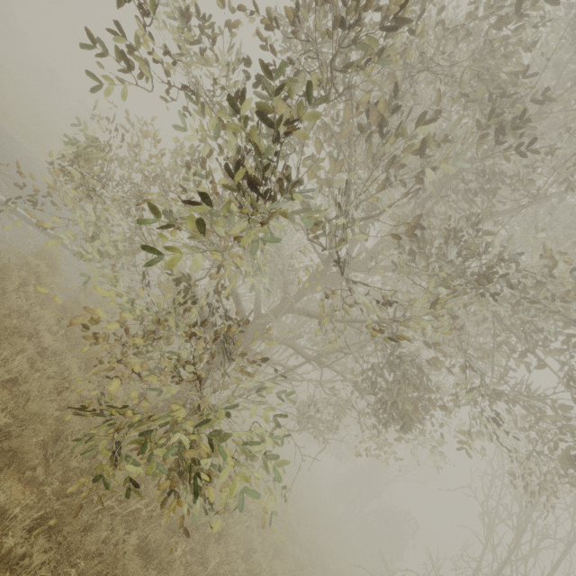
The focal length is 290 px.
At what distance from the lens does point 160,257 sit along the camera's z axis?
247cm

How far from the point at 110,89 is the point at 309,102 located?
8.51 feet

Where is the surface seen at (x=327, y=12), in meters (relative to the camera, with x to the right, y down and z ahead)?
(0.60, -4.20, 4.38)

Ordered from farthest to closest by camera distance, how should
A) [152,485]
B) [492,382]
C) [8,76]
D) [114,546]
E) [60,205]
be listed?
[8,76]
[60,205]
[152,485]
[492,382]
[114,546]

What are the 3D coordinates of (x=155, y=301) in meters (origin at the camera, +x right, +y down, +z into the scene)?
(-5.13, 0.50, 11.13)

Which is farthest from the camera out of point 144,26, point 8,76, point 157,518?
point 8,76

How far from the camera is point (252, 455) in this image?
454 centimetres

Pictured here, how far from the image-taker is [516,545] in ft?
30.0

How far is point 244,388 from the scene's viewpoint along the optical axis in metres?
4.45

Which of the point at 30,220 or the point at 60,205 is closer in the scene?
the point at 30,220

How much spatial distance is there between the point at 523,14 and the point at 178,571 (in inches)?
386

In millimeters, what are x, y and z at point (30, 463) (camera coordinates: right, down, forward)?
(-3823, 2608, 4270)

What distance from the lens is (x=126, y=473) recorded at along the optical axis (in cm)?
587

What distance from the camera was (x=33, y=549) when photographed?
11.2ft

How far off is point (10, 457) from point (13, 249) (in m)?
5.70

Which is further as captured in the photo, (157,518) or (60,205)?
(60,205)

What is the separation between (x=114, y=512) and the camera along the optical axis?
4855 mm

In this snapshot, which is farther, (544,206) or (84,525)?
(544,206)

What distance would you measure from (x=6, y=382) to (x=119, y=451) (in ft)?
11.6

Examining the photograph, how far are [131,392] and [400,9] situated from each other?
4478mm

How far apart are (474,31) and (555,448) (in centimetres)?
824

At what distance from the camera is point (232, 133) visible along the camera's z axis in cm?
314

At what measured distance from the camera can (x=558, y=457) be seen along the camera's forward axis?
505 cm
